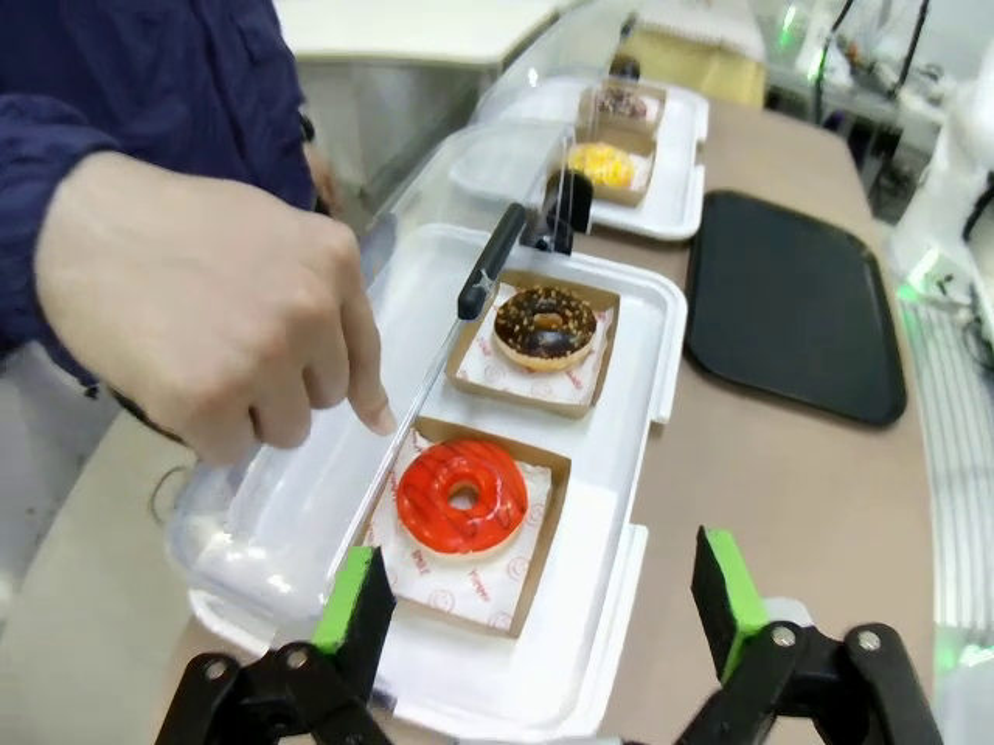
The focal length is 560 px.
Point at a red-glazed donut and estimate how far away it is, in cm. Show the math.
Location: (460, 464)
Opposite edges: (396, 503), (526, 491)
Apparent size = sqrt((526 - 396)^2 + (503 - 491)^2) = 131 px
Physical size ≈ 9.4 cm
Distance from the camera = focal length * physical size / apparent size = 560 * 9.4 / 131 = 40.2 cm
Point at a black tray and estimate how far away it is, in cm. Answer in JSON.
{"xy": [788, 322], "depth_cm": 56.1}
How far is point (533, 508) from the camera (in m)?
0.418
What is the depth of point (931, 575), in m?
0.382
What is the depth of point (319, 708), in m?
0.078
